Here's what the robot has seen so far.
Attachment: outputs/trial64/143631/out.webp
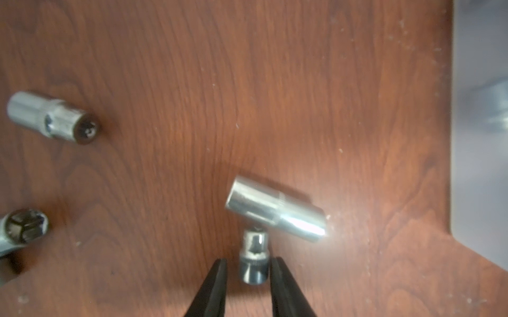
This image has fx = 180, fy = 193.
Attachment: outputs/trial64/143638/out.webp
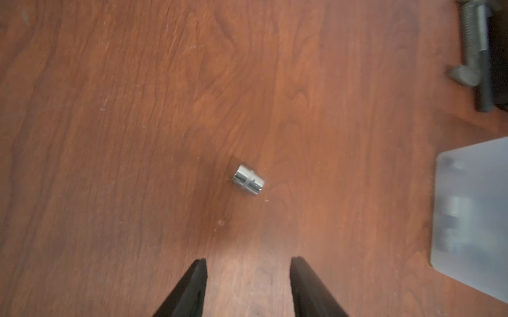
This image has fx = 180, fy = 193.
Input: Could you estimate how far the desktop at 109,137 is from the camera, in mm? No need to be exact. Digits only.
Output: 140
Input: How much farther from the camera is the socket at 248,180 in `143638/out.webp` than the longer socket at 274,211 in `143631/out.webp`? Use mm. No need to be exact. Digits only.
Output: 58
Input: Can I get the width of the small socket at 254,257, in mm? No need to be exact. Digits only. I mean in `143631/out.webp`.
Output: 16
